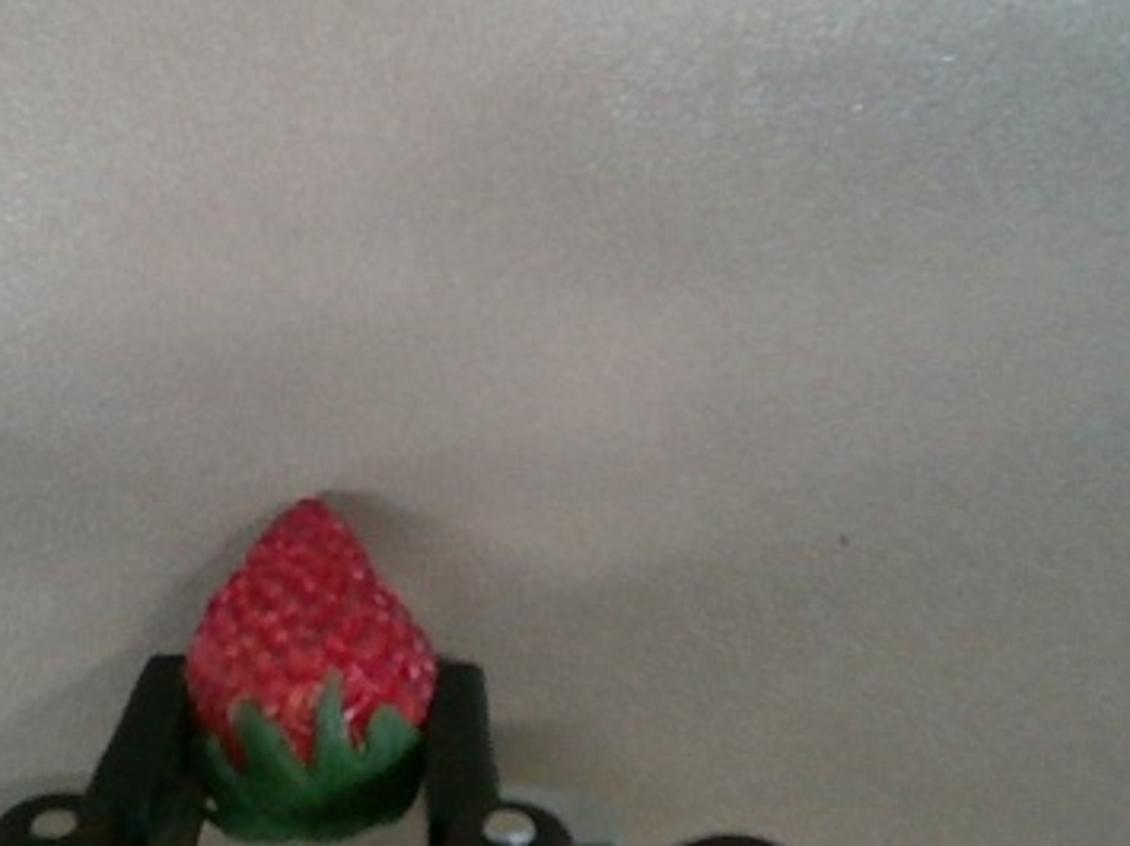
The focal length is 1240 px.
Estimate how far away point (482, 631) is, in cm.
15.9
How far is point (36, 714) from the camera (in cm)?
16.2
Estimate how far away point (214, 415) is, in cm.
15.7
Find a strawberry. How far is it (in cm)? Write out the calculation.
Pixel: (310, 666)
Endpoints: (310, 500), (310, 838)
Size in pixels = 838 - 500 = 338 px
Actual size ~ 3.9 cm
Depth = focal length * actual size / size in pixels = 1240 * 3.9 / 338 = 14.3 cm
